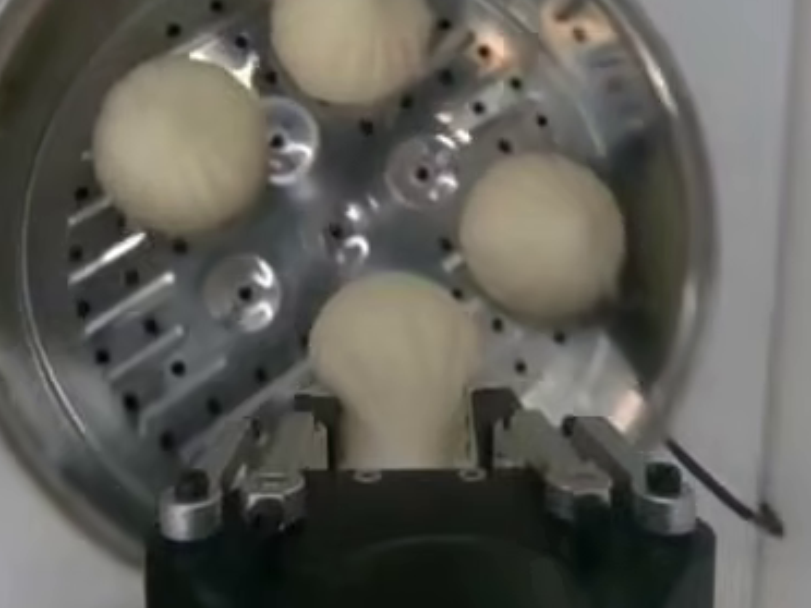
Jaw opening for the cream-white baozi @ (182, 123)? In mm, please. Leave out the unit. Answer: 73
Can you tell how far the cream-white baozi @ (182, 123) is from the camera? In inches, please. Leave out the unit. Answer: 11.7
